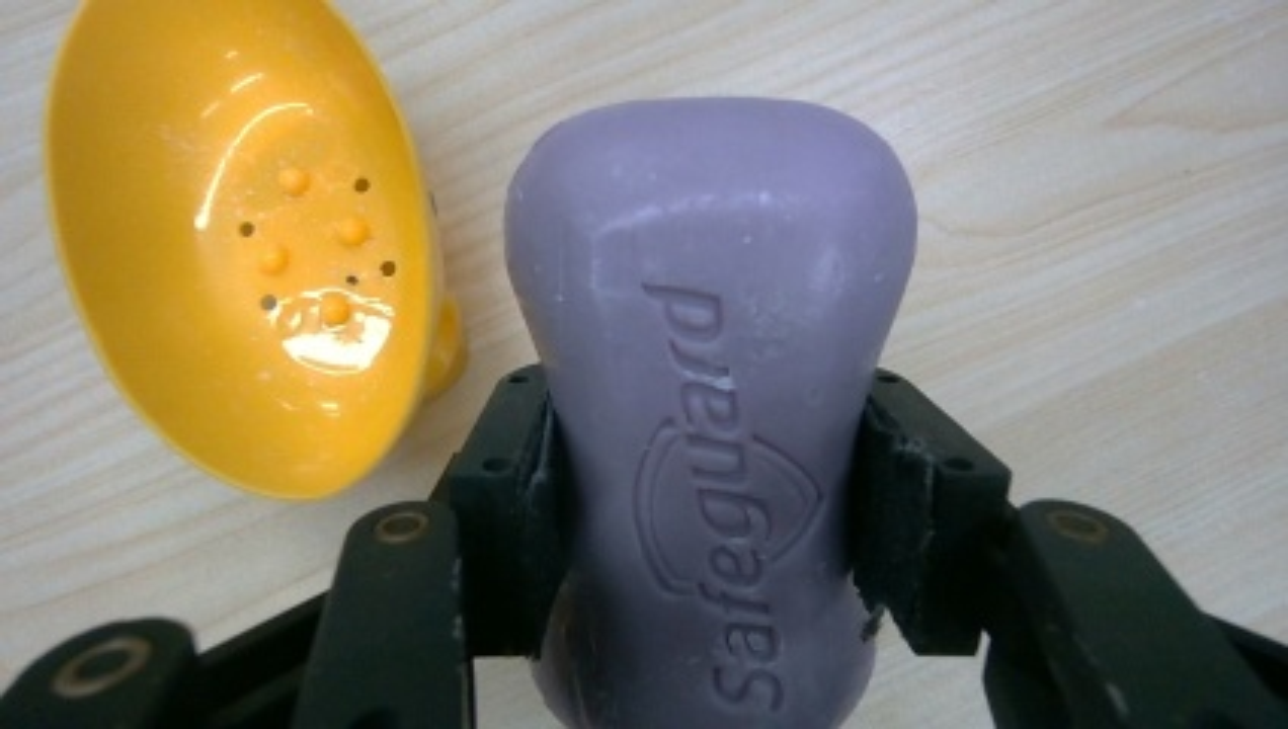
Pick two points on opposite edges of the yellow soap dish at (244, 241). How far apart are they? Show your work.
Real size ≈ 7.6 cm
Edges: (71, 280), (429, 196)
Size in pixels = √((429 - 71)² + (280 - 196)²) = 368 px
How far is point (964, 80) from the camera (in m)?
0.21
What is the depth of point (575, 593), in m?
0.09
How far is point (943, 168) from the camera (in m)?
0.20
